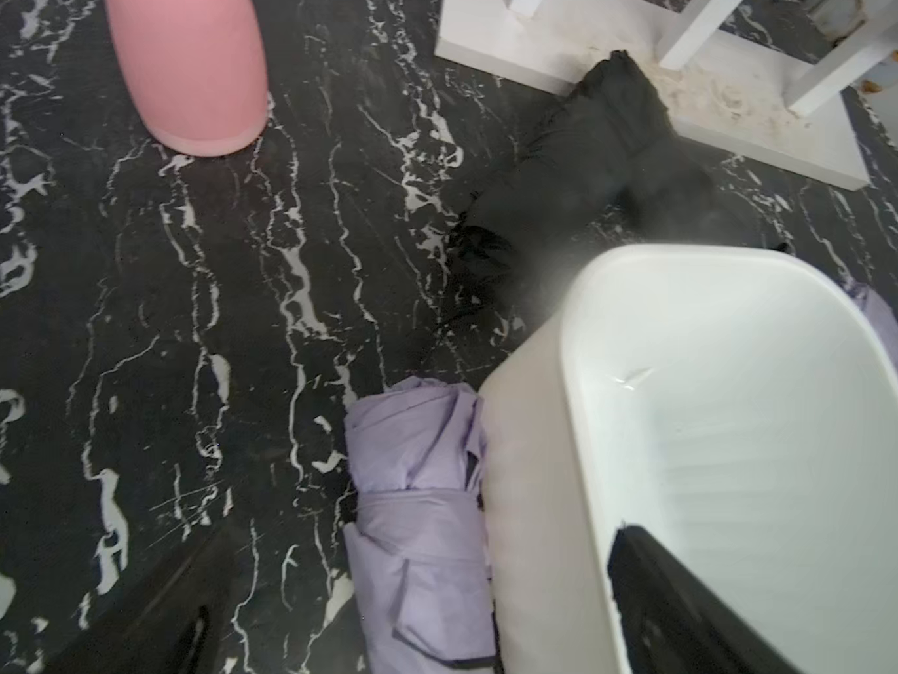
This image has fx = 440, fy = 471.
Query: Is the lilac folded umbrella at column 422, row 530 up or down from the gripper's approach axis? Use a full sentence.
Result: In gripper coordinates, the vertical direction toward the lilac folded umbrella at column 422, row 530 is down.
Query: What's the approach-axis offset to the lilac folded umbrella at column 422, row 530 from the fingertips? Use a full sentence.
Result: Depth-wise, along the approach, the lilac folded umbrella at column 422, row 530 lies in front of the fingers by 7.0 centimeters.
